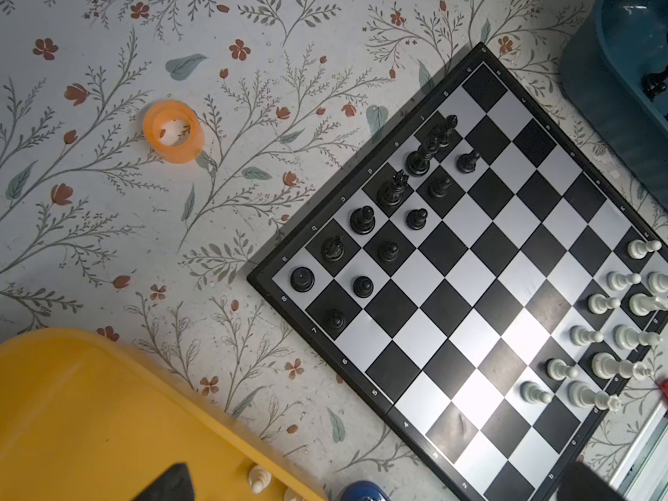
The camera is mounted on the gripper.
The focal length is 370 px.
Q1. If the robot picked up the board near (472, 308), would it need to carry it left or right to reach the yellow tray near (66, 421)?
A1. left

Q2. Going by the image alone, is the white chessman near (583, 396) on the right or the left of the board near (472, 308)?
A2. right

Q3. Starting at the white chessman in the picture, would you move down or up to reach the board near (472, 308)?
A3. up

Q4. Tell me whether the board near (472, 308) needs to go down or up in the image to reach the yellow tray near (66, 421).
A4. down

